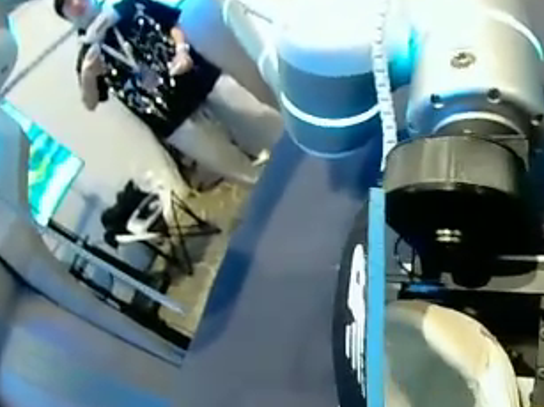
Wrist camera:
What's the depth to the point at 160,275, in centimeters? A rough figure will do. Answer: The point at 160,275 appears at a camera distance of 257 centimeters.
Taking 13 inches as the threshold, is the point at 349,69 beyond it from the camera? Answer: No
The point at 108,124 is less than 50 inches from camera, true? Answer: No
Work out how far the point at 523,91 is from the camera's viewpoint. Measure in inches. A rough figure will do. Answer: The distance between the lens and the point at 523,91 is 7 inches.
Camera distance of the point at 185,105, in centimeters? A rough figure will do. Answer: The depth of the point at 185,105 is 161 centimeters.
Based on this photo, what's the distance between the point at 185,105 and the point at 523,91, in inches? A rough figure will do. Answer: Going straight from the point at 185,105 to the point at 523,91 covers 62 inches.
